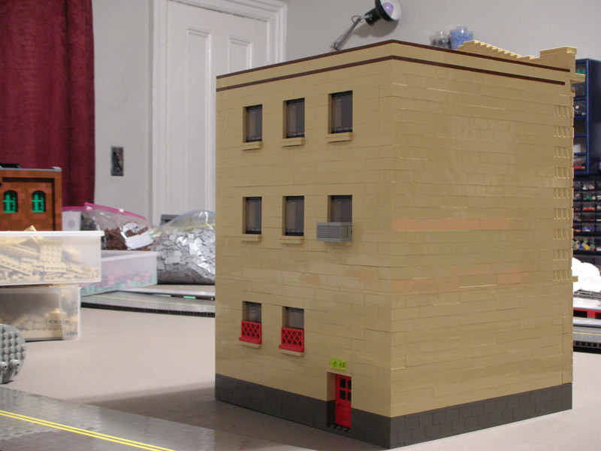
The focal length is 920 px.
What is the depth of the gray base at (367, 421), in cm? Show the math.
Edge pixels: (217, 399), (571, 408)
Real size ~ 35.4 cm
Size in pixels = sqrt((571 - 217)**2 + (408 - 399)**2) = 354 px
Distance from the camera = focal length * real size / size in pixels = 920 * 35.4 / 354 = 92.0 cm
